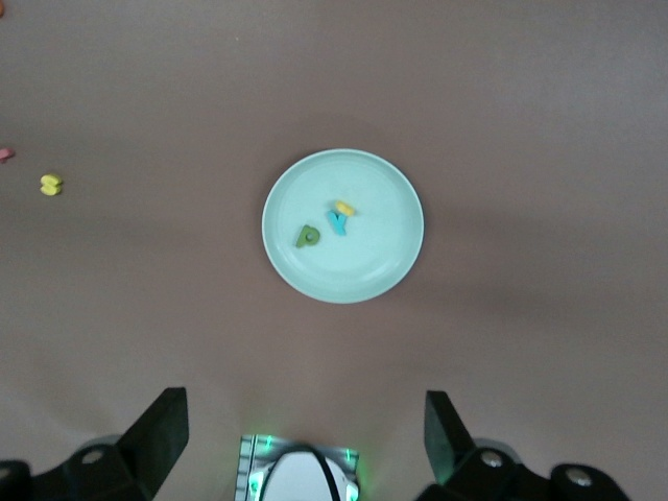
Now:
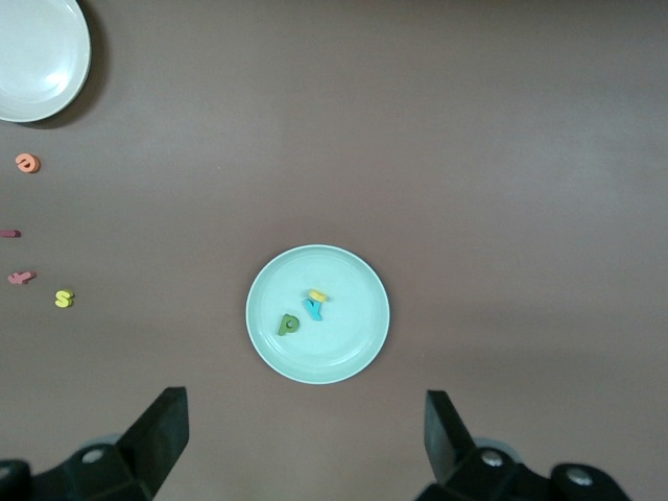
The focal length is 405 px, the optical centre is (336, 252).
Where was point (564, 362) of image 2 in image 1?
[595, 302]
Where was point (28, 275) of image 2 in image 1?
[6, 152]
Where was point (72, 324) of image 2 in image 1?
[61, 215]
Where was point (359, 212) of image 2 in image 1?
[404, 113]
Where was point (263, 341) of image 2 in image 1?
[279, 253]
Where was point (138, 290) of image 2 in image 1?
[137, 183]
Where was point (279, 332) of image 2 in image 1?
[296, 244]
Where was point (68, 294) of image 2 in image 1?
[55, 181]
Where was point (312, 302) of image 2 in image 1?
[337, 214]
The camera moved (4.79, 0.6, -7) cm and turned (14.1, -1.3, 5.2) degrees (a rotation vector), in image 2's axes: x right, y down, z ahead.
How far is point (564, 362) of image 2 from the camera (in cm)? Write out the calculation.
Same point in image 1: (595, 302)
Lens distortion: small
With the camera's turn undone = (595, 302) rotated by (-14.1, 1.3, -5.2) degrees = (632, 383)
Shift in x = 632 − 564 = 68 px
Pixels from centre = 632 − 336 = 296 px
Depth = (focal length × move right − pixels from centre × move ahead) ÷ shift = (405 × 4.79 − 296 × (-7)) ÷ 68 = (1939.95 − (-2072)) ÷ 68 = 4011.95 ÷ 68 = 59.0 cm
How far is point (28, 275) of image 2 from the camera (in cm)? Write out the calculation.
Same point in image 1: (6, 152)
Lens distortion: small
With the camera's turn undone = (6, 152) rotated by (-14.1, 1.3, -5.2) degrees = (25, 283)
Shift in y = 283 − 275 = 8 px, too small to triangulate
Depth by eye ≈ 57.5 cm
